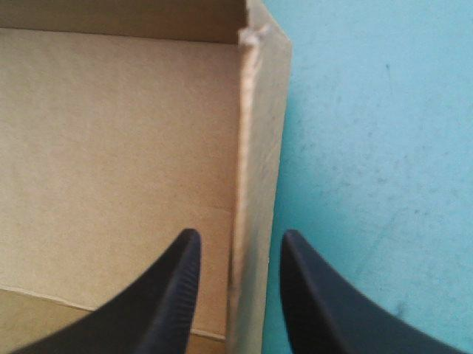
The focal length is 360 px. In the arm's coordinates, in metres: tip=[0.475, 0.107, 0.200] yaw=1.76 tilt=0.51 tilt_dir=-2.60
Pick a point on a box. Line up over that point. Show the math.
Box: pixel (143, 106)
Going straight down, the gripper lands at: (269, 230)
Error right in the picture ≈ -0.079 m
Error up in the picture ≈ 0.076 m
Picture right, in the arm's axes = (cos(yaw), sin(yaw)) = (cos(1.76), sin(1.76)) = (-0.188, 0.982)
Picture up, in the arm's axes = (-sin(yaw), cos(yaw)) = (-0.982, -0.188)
Move = error right * picture right + error up * picture up = -0.079 * (-0.188, 0.982) + 0.076 * (-0.982, -0.188) = (-0.060, -0.092) m
Target = tip + move = (0.475, 0.107) + (-0.060, -0.092) = (0.415, 0.015) m
Distance to move = sqrt((-0.060)^2 + (-0.092)^2) = 0.110 m
Lined up before moving (within 0.02 m)? 0.110 >= 0.02, so no
